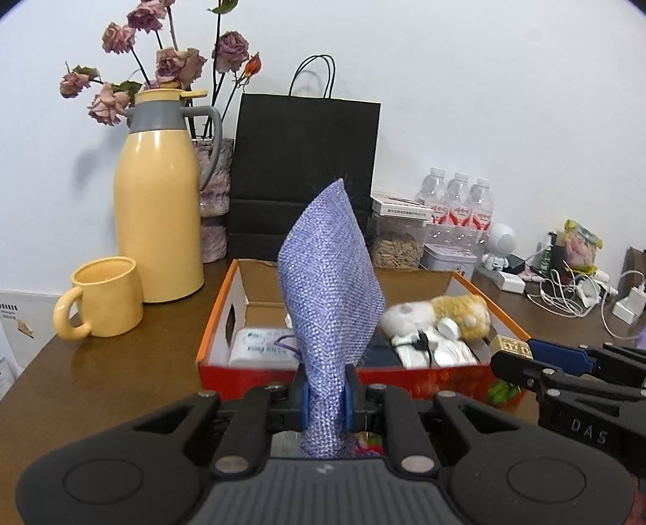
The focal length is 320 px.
Ranking the surface at [517, 314] and the surface at [218, 339] by distance from the camera, which comes out farther?
Answer: the surface at [517, 314]
Give the 3D distance separating the surface at [405, 133] and the surface at [517, 314]. Roughly is fine.
Answer: 17 inches
Estimate the camera's range to the surface at [405, 133]. Roughly is fine.
Answer: 25 inches
Camera-to-surface at [591, 333] range? Roughly is fine.
Answer: 18 inches
Range to the surface at [262, 84]? Roughly is fine.
Answer: 23 inches
